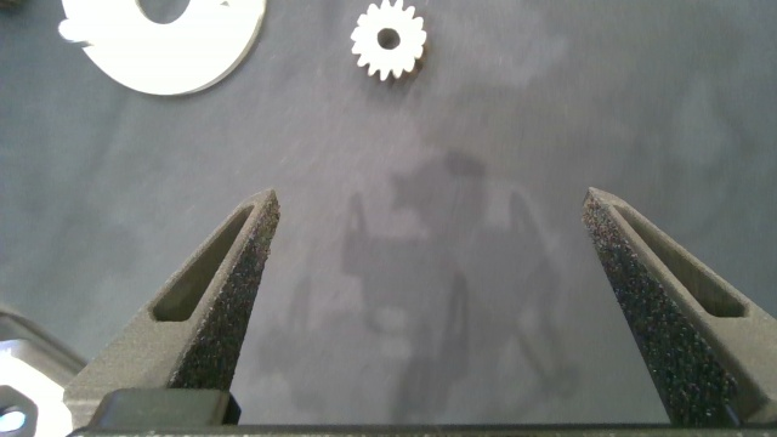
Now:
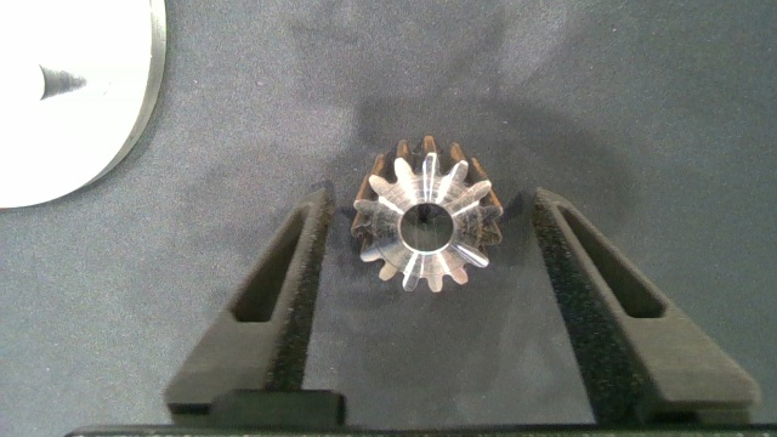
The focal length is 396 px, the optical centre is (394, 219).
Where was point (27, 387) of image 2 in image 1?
[178, 226]
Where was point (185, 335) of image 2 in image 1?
[270, 168]
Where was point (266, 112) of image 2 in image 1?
[311, 22]
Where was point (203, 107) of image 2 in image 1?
[281, 26]
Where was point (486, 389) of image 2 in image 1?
[455, 177]
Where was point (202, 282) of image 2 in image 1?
[280, 128]
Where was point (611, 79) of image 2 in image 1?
out of view
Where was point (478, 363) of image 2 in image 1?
[446, 157]
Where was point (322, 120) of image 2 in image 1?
[338, 21]
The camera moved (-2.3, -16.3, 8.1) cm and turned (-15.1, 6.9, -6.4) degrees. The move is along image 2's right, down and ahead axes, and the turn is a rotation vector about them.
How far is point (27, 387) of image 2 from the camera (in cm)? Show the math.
Match in image 1: (178, 226)
Lens distortion: small
With the camera's turn undone = (178, 226) rotated by (15.1, -6.9, 6.4) degrees = (107, 85)
Parallax in y = 85 - 387 = -302 px
Pixels from centre = 85 - 219 = -134 px
Depth = (focal length * move down - pixels from centre * move ahead) / parallax = (396 * (-16.3) - (-134) * 8.1) / (-302) = (-6454.8 - (-1085.4)) / (-302) = -5369.4 / (-302) = 17.8 cm
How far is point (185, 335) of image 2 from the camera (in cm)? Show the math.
Match in image 1: (270, 168)
Lens distortion: small
With the camera's turn undone = (270, 168) rotated by (15.1, -6.9, 6.4) degrees = (216, 31)
Parallax in y = 31 - 335 = -304 px
Pixels from centre = 31 - 219 = -188 px
Depth = (focal length * move down - pixels from centre * move ahead) / parallax = (396 * (-16.3) - (-188) * 8.1) / (-304) = (-6454.8 - (-1522.8)) / (-304) = -4932 / (-304) = 16.2 cm
